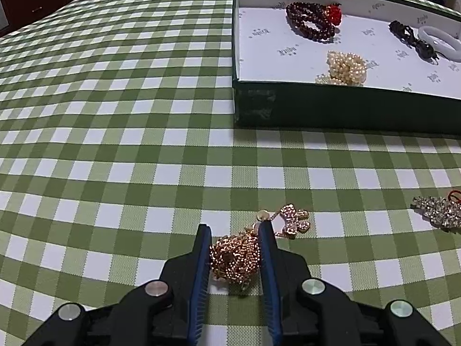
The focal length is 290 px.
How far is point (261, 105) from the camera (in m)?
0.166
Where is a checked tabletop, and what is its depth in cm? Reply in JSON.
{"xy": [43, 150], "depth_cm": 17.1}
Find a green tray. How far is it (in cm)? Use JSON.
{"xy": [388, 115], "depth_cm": 16.7}
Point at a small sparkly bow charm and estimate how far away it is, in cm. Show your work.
Pixel: (293, 219)
Endpoints: (291, 203), (296, 237)
Size in the image = √((296 - 291)² + (237 - 203)²) = 34 px
True size ≈ 1.8 cm
Depth = focal length · true size / size in the image = 290 · 1.8 / 34 = 15.4 cm
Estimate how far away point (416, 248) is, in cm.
12.8
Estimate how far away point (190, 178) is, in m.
0.158
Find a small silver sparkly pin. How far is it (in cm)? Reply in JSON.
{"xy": [445, 213], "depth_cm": 13.3}
